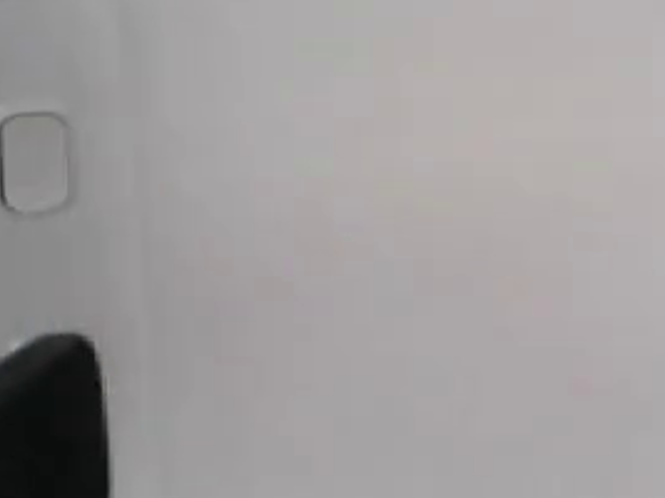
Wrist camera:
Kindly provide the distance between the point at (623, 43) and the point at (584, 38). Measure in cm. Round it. 1 cm.
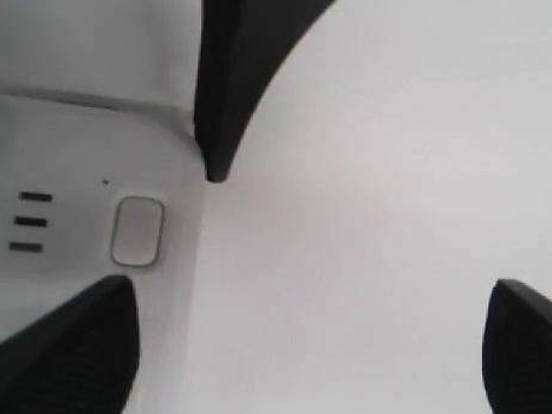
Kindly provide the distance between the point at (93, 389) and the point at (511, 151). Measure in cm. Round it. 17 cm.
